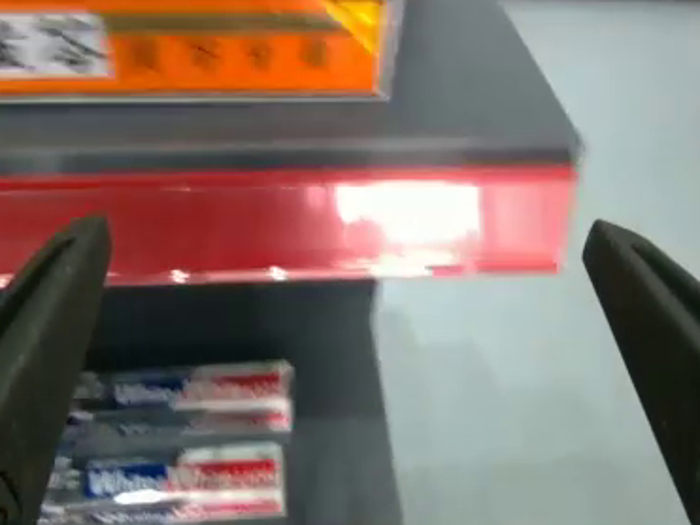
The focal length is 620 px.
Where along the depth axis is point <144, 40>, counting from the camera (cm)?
21.3 centimeters

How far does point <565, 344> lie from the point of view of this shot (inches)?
52.5 inches

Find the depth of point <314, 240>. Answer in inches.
9.0 inches

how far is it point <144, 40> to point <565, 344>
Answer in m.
1.263 meters

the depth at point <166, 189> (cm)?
21.3 centimeters

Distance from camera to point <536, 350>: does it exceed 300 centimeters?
no

